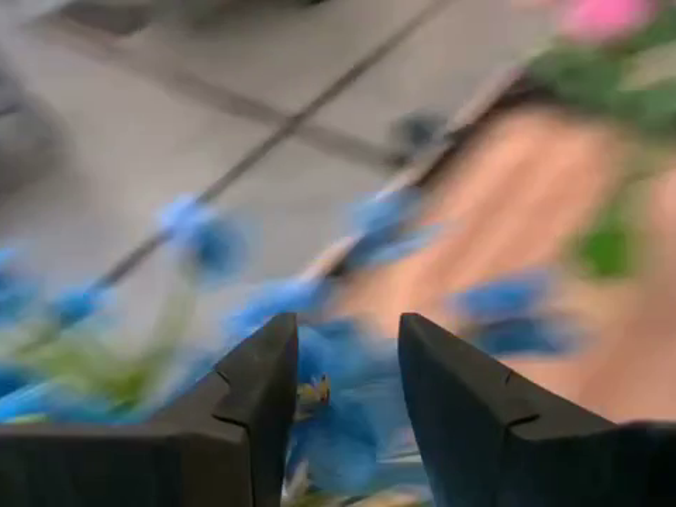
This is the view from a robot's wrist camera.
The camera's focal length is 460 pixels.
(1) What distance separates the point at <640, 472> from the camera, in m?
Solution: Roughly 0.041 m.
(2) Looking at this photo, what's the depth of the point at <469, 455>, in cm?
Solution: Roughly 7.1 cm.
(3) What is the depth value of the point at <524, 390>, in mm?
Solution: Roughly 70 mm.
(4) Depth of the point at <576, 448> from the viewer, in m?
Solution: Roughly 0.049 m.
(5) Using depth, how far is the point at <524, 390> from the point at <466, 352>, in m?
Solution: Roughly 0.015 m.
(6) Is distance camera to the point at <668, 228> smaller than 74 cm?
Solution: Yes.
